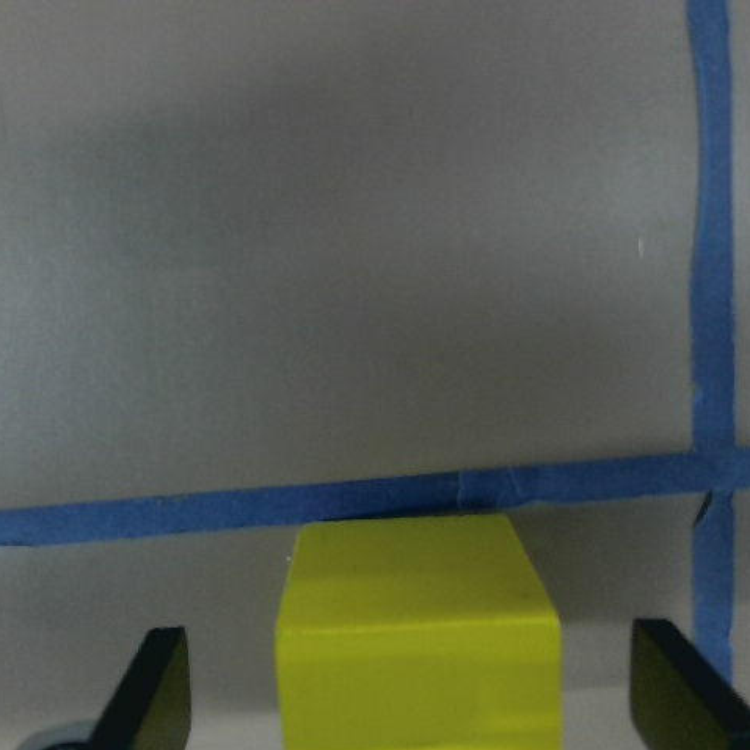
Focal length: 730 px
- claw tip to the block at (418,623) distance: 3.9 centimetres.
